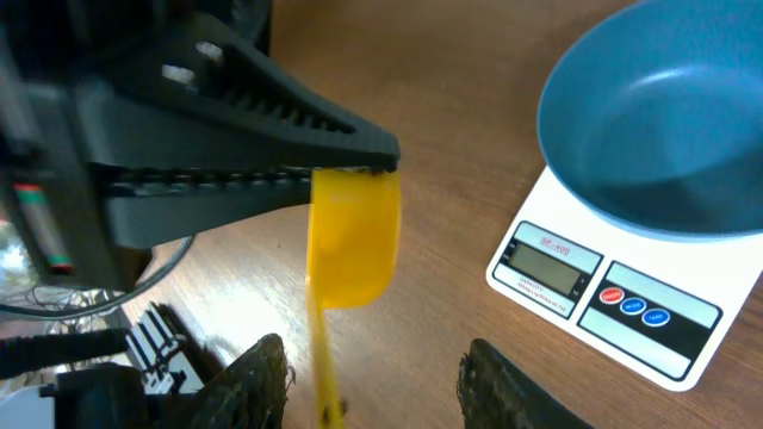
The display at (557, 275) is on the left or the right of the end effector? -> right
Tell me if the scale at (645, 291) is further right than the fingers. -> yes
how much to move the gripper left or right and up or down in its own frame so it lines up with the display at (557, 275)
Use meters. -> 0.140 m right, 0.099 m down
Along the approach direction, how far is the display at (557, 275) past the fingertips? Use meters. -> 0.185 m
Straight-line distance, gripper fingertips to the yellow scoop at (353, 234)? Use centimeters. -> 3.6 cm
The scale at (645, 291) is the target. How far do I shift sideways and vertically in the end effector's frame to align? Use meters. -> 0.187 m right, 0.091 m down
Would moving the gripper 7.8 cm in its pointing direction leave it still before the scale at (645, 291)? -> yes
